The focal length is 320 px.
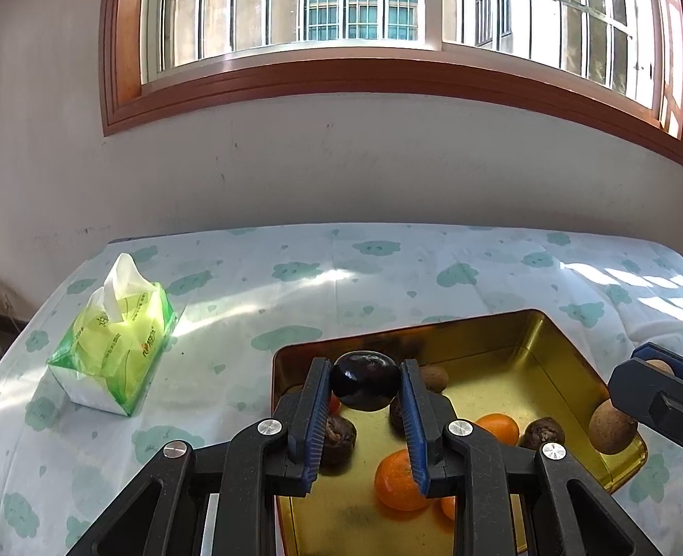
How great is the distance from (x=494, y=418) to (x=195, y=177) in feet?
2.244

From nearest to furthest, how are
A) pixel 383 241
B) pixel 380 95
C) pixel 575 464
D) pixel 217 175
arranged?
pixel 575 464, pixel 383 241, pixel 380 95, pixel 217 175

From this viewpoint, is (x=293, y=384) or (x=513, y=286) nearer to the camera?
(x=293, y=384)

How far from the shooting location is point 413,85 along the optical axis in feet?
1.584

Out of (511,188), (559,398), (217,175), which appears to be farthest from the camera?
(217,175)

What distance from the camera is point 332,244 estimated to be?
46.4 centimetres

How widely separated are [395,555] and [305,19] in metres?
0.949

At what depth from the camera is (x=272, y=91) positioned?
0.509 metres

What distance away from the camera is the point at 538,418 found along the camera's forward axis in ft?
0.667

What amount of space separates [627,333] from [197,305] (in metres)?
0.518

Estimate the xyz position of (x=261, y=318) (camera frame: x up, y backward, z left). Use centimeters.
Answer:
(-4.2, -32.8, 8.6)

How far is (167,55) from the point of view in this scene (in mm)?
600

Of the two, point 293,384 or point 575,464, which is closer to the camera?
point 575,464

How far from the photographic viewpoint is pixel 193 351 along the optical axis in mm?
285

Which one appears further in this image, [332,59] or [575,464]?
[332,59]

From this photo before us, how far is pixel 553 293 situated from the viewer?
343 millimetres

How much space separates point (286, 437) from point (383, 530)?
5.47 inches

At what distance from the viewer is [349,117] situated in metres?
0.534

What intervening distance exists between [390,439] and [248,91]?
23.66 inches

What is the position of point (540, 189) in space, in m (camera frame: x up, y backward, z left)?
(0.194, -0.559, -0.421)

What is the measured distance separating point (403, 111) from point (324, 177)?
0.200 meters

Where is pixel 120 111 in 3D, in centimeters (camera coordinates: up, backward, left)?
(38.5, -52.1, 51.9)

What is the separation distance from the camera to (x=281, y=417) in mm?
86
